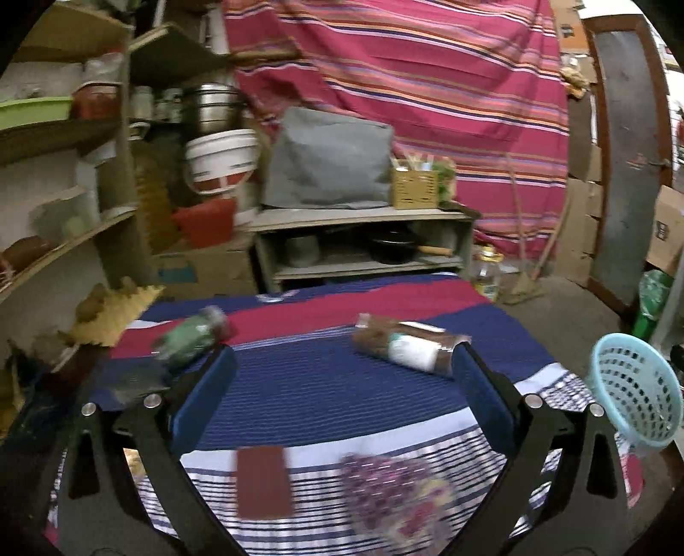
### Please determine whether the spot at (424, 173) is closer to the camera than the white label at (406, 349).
No

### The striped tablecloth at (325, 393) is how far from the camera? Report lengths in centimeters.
29.2 centimeters.

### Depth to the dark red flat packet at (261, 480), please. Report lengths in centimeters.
Somewhere near 18.0 centimeters.

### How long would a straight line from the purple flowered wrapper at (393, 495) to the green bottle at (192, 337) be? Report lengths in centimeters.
I'd say 33.0 centimeters.

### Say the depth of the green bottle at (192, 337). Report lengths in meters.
Estimated at 0.336 meters.

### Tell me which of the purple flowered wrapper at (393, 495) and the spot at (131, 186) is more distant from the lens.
That's the spot at (131, 186).

